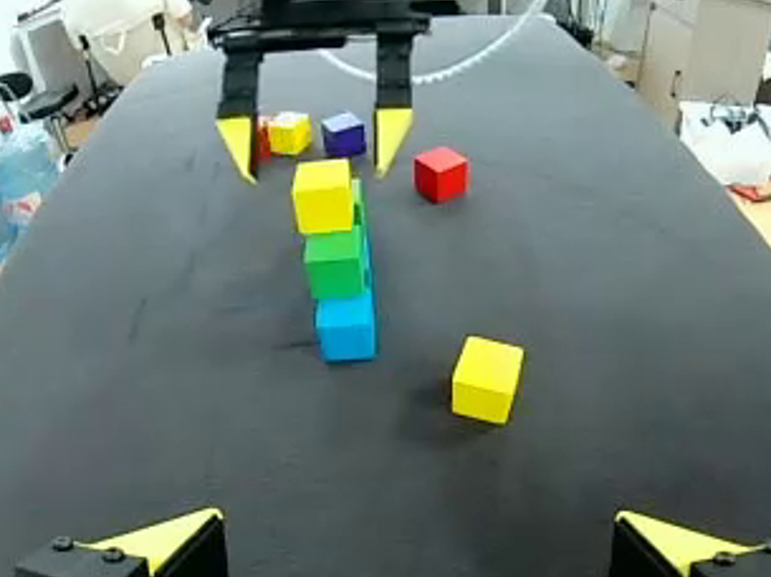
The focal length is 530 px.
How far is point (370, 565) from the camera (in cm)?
23.0
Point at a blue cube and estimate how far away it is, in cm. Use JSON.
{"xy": [345, 320], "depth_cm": 29.3}
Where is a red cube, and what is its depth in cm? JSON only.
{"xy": [438, 168], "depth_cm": 39.7}
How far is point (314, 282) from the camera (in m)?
0.292
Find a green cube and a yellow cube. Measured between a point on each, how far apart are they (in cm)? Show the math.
Green cube: pixel (332, 256), depth ≈ 28.5 cm
Yellow cube: pixel (489, 365), depth ≈ 27.0 cm
Gap in the image plane ≈ 10.1 cm
Depth gap = 28.5 − 27.0 = 1.5 cm
Total distance = √(gap in the image plane² + depth gap²) = √(10.1² + 1.5²) = 10.2 cm
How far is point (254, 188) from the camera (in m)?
0.442
